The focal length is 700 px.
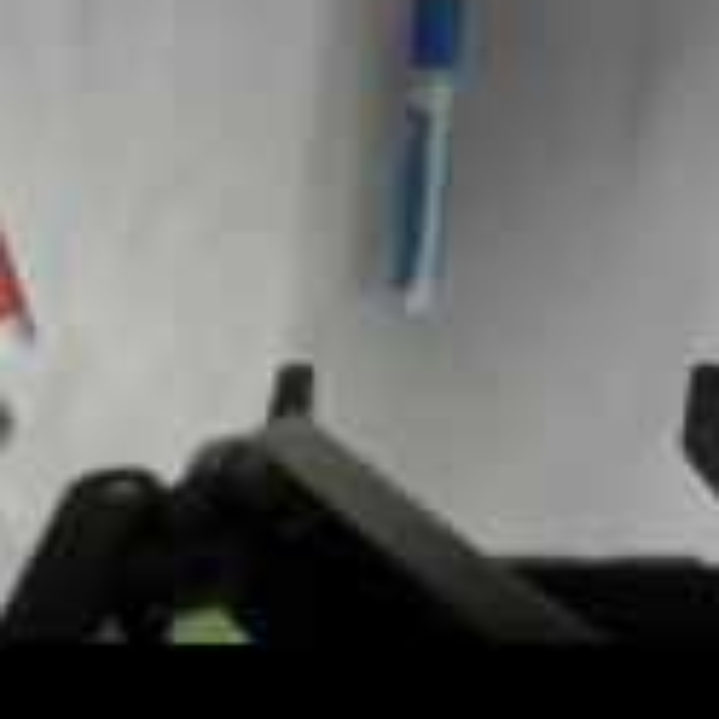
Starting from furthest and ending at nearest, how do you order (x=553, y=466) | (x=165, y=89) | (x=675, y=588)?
(x=553, y=466) > (x=165, y=89) > (x=675, y=588)

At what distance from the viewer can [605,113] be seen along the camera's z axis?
257 mm

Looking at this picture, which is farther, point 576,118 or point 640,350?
point 640,350

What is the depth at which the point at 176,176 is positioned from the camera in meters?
0.27

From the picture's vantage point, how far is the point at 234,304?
0.28 meters

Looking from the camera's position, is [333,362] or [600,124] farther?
[333,362]

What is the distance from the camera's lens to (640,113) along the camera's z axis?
0.26 meters

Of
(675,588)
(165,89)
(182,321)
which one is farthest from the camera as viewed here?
(182,321)

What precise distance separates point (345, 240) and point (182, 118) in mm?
77

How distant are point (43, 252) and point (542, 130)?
0.658ft

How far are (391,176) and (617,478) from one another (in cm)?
16.5

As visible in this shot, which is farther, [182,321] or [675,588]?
[182,321]

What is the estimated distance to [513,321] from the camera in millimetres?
287

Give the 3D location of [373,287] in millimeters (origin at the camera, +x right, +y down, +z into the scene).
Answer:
(6, -29, 281)

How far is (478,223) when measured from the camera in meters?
0.27

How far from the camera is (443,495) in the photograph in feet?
1.04

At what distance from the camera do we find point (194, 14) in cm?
24.4

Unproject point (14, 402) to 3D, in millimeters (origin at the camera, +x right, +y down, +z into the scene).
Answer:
(-145, 18, 299)

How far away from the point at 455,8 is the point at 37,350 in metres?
0.21

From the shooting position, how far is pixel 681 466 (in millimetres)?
311

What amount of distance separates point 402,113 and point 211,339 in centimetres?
11.9

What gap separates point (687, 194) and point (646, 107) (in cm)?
3.8

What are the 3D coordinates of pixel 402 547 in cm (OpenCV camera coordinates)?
(0.5, 2.2, 8.5)
